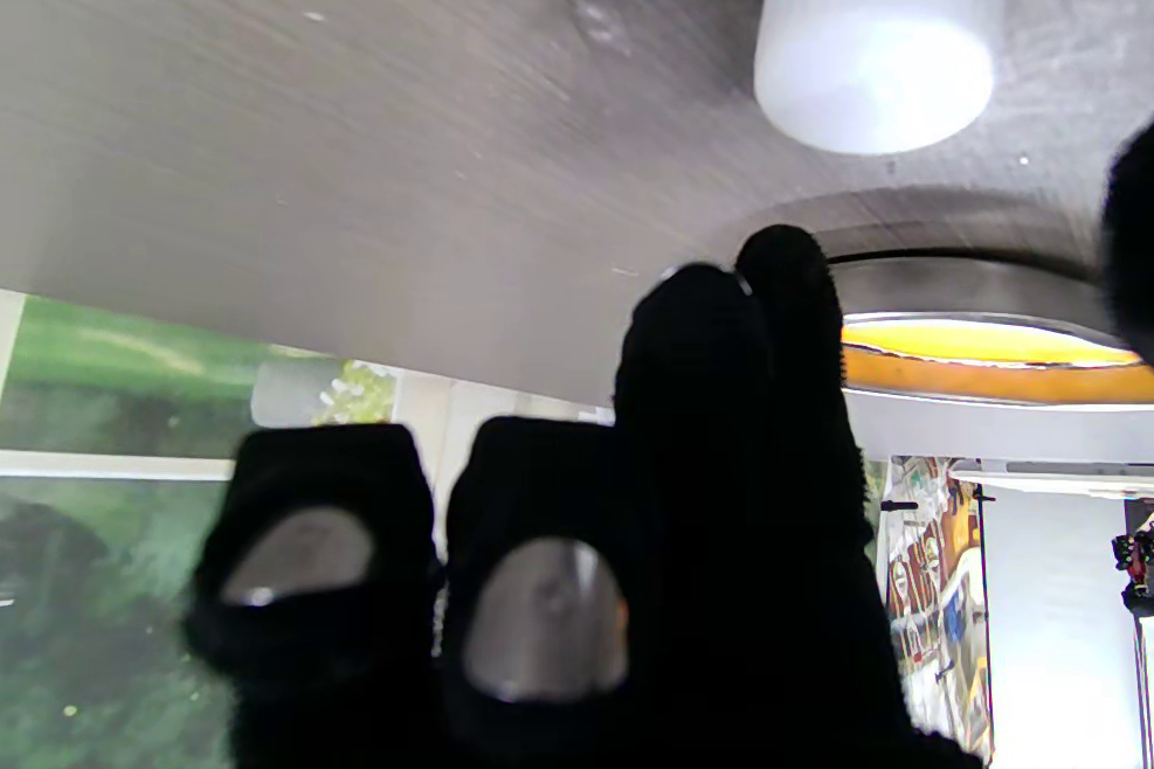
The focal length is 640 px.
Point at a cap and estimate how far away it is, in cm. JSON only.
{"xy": [879, 40], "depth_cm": 7.8}
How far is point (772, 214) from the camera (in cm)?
16.0
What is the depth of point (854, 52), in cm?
8.0
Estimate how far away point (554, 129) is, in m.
0.13
